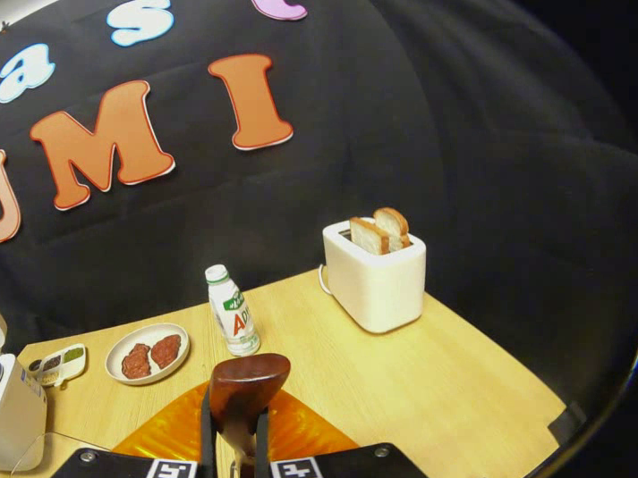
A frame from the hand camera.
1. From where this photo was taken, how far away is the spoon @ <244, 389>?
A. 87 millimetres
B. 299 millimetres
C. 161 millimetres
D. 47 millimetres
A. 87 millimetres
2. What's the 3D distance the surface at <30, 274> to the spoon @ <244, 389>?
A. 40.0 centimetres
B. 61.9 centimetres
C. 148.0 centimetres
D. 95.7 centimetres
D. 95.7 centimetres
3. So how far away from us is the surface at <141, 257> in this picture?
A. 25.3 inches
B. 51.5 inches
A. 25.3 inches
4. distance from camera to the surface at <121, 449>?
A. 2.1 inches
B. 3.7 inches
A. 2.1 inches
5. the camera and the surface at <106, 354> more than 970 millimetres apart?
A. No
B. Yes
A. No
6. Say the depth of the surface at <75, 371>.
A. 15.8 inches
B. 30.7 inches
A. 15.8 inches
